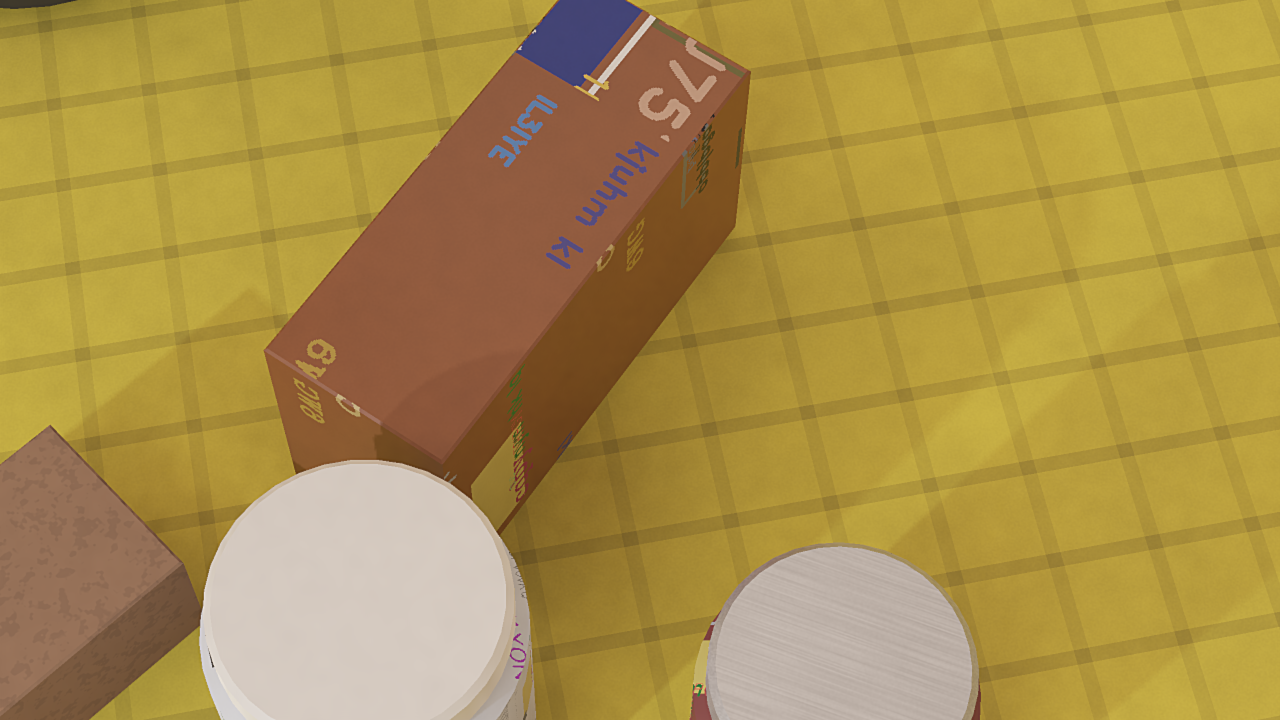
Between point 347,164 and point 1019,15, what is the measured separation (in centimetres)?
23.1

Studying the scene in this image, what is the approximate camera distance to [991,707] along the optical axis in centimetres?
74.2

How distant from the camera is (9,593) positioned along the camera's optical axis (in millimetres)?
703

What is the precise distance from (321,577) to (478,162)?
0.14m

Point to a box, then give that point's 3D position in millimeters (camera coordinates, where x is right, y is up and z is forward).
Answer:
(522, 259), at (-33, 28, 701)

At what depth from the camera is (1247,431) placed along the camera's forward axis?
0.78 metres

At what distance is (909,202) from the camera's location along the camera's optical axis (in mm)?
818

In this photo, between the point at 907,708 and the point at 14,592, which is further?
the point at 14,592

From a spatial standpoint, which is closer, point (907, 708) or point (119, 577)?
point (907, 708)

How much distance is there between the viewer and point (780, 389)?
0.79m

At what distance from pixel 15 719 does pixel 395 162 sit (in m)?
0.23

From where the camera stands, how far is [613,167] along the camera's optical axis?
2.344 ft

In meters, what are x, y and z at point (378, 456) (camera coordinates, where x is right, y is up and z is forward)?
(-0.072, -0.027, 0.701)

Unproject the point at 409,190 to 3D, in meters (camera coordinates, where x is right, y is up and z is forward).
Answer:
(-0.065, 0.048, 0.710)

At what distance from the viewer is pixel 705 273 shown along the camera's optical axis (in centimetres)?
80.5

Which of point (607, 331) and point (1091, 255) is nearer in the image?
point (607, 331)

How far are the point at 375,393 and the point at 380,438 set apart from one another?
0.044 feet

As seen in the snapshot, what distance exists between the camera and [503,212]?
2.321 feet
